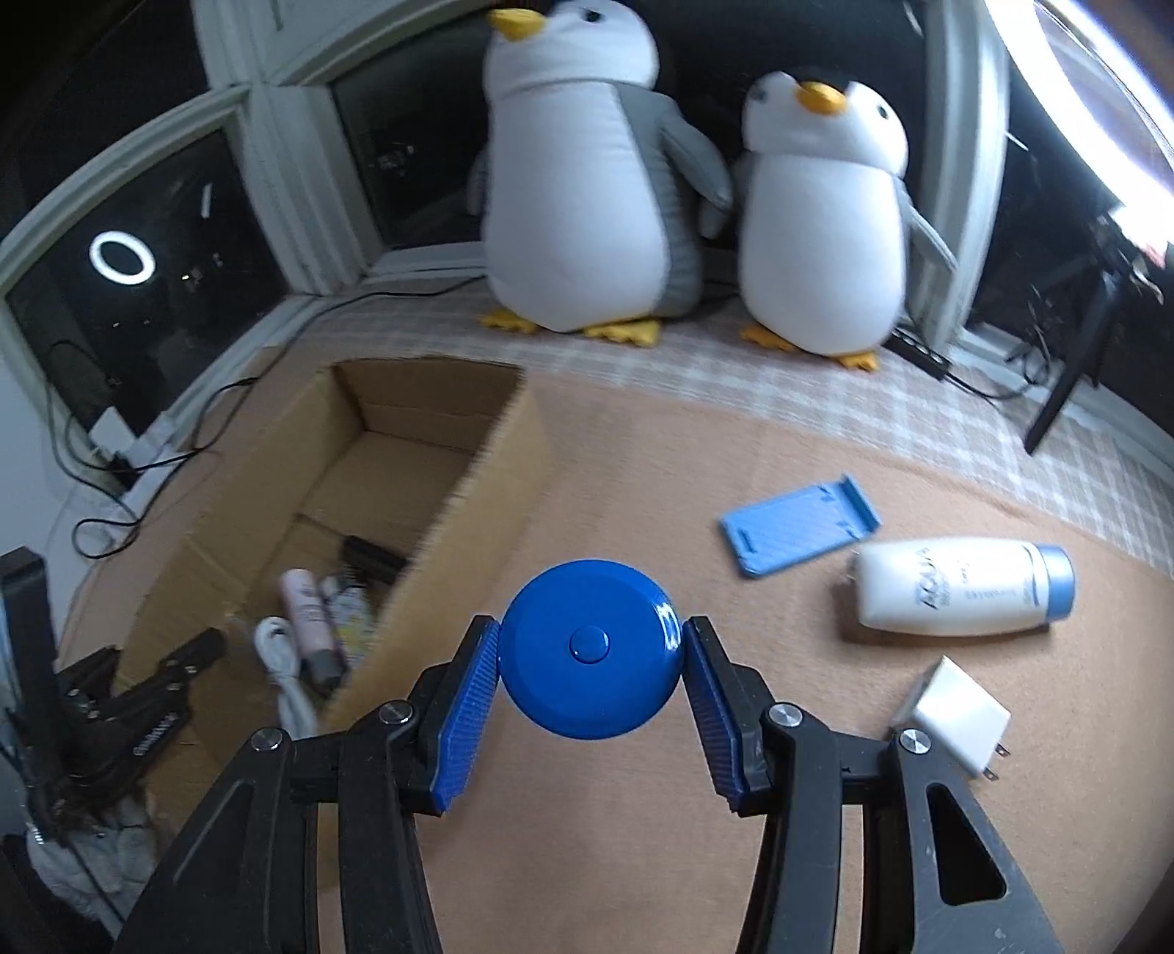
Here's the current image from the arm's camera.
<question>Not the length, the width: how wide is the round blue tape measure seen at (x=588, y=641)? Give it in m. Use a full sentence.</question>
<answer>The breadth of the round blue tape measure seen at (x=588, y=641) is about 0.045 metres.</answer>
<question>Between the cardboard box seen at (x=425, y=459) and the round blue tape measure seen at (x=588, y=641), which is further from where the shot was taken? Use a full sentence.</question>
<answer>When the round blue tape measure seen at (x=588, y=641) and the cardboard box seen at (x=425, y=459) are compared by camera distance, the farther is the cardboard box.</answer>
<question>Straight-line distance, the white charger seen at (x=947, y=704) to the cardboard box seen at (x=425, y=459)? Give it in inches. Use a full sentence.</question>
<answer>distance from the white charger seen at (x=947, y=704) to the cardboard box seen at (x=425, y=459) is roughly 11.7 inches</answer>
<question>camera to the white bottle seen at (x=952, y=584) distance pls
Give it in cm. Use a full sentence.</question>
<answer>The range from the camera to the white bottle seen at (x=952, y=584) is 14.8 centimetres.</answer>
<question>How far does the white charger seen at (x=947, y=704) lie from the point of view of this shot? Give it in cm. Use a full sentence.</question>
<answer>The distance from the camera to the white charger seen at (x=947, y=704) is 12.4 centimetres.</answer>
